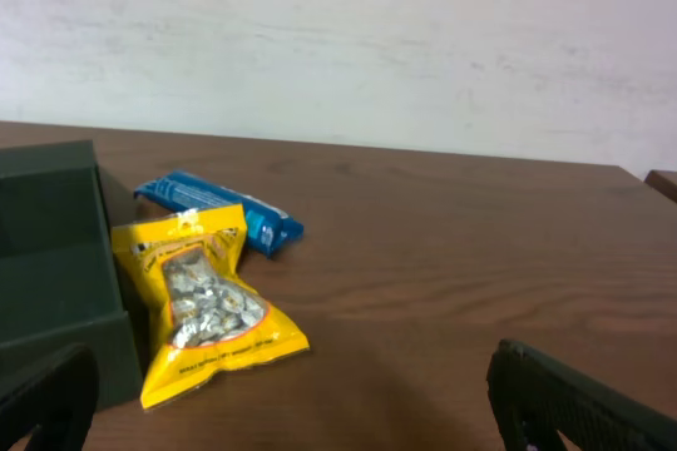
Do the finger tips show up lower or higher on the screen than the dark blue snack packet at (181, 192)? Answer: Lower.
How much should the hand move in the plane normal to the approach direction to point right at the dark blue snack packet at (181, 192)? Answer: 0.110 metres to the left; 0.069 metres down.
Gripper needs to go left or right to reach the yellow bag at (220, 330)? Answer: Left.
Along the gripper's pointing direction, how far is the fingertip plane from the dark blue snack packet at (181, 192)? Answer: 0.309 metres.
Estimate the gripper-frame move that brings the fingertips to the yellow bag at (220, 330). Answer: 0.047 metres to the left; 0.105 metres down; 0.144 metres forward.
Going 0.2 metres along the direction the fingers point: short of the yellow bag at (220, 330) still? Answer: No.
